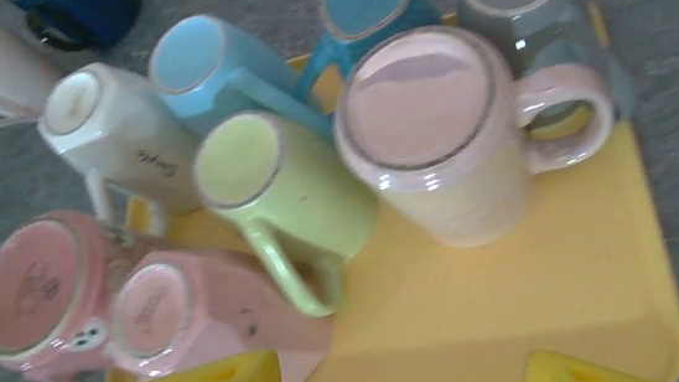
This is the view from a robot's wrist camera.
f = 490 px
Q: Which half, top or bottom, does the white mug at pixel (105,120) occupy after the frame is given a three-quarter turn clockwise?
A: bottom
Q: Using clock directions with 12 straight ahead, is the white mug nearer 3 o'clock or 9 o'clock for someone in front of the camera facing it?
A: 3 o'clock
